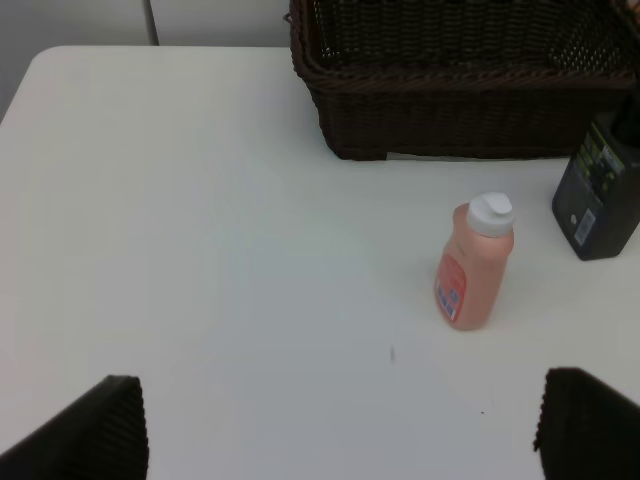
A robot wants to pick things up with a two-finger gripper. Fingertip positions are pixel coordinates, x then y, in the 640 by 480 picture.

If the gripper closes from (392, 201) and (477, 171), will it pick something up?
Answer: No

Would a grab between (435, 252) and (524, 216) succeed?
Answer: Yes

